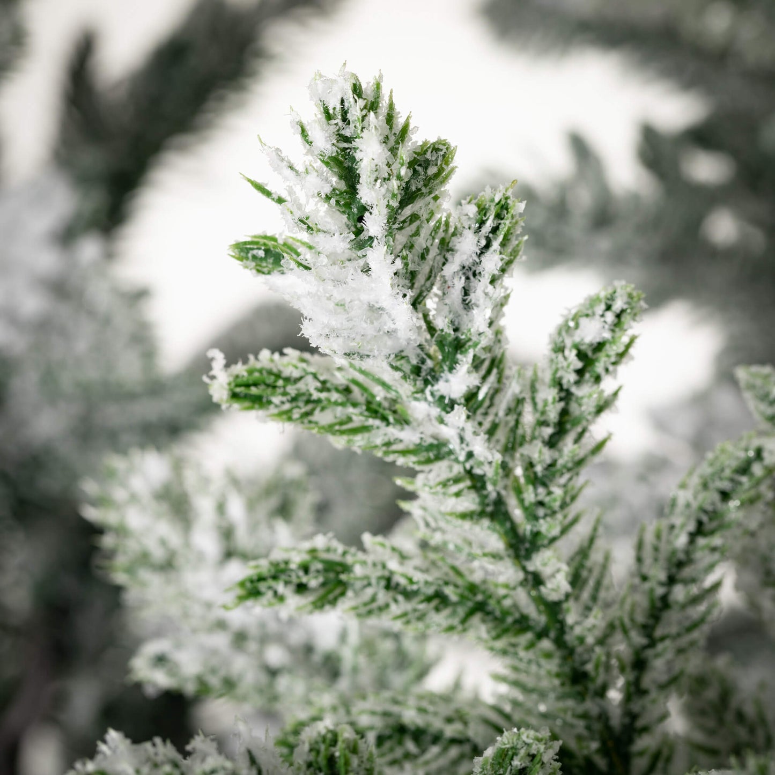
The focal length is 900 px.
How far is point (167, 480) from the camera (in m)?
0.268
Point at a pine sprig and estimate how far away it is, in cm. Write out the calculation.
Location: (390, 590)
Endpoints: (252, 567), (538, 625)
Size in pixels = sqrt((538 - 252)^2 + (625 - 567)^2) = 292 px
Physical size: about 6.0 cm
Depth = focal length * physical size / size in pixels = 900 * 6.0 / 292 = 18.5 cm
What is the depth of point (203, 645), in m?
0.254
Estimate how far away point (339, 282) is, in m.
0.162
